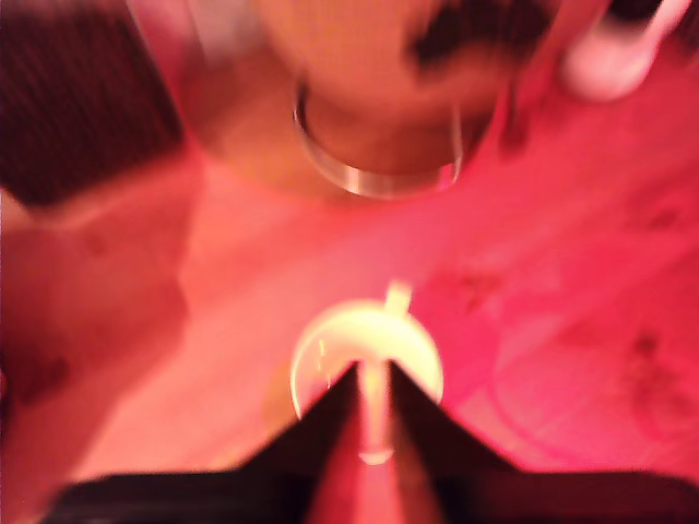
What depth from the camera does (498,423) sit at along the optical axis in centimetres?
33.4

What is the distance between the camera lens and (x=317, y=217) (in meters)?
0.399

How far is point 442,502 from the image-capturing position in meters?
0.073

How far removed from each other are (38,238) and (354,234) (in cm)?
24.8

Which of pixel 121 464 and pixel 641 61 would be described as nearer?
pixel 121 464

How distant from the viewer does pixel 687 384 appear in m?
0.343

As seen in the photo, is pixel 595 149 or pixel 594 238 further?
pixel 595 149

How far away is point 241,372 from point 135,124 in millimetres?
207

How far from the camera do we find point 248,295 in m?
0.372

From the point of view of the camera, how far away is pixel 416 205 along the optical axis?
404mm

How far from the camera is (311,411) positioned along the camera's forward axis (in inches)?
4.03

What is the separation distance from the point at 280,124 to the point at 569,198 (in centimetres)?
25.1

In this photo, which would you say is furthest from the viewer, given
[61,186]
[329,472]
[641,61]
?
[641,61]

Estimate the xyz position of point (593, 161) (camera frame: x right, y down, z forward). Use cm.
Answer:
(20.7, -8.5, 42.1)

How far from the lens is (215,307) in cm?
36.8

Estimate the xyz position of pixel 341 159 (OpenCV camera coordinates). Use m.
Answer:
(-0.006, -0.087, 0.421)

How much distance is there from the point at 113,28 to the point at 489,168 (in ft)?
0.968
